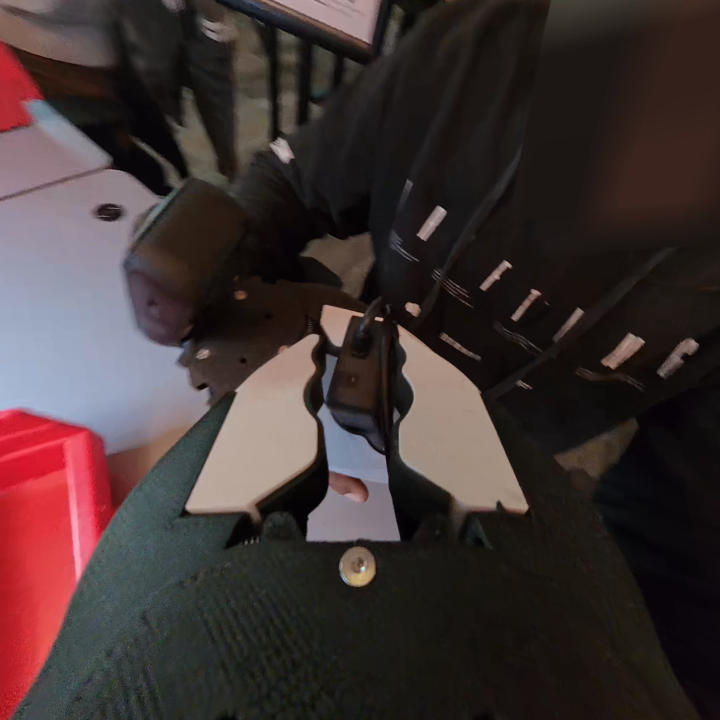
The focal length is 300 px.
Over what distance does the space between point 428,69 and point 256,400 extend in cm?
32.7

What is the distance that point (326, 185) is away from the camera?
33.9cm

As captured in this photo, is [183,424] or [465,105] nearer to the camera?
[465,105]

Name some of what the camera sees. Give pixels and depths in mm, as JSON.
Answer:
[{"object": "USB hub", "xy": [352, 386], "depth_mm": 131}, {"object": "red bin", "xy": [42, 487], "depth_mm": 255}, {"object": "white table", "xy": [58, 311], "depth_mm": 324}]

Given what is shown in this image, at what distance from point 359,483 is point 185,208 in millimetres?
175

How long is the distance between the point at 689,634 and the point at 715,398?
0.17 meters

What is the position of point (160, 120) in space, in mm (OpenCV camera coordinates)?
(-496, -596, 752)

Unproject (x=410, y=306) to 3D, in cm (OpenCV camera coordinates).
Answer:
(5.7, -6.0, 34.3)

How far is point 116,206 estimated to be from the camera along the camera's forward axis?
1.323ft

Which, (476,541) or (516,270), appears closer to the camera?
(476,541)

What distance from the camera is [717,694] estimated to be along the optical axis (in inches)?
7.35

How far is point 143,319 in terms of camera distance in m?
0.13

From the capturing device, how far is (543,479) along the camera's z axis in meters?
0.07

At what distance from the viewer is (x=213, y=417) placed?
0.08m

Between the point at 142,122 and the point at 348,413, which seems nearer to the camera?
the point at 348,413

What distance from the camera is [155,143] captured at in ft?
2.62

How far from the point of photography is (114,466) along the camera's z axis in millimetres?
275

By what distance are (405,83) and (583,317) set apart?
258mm
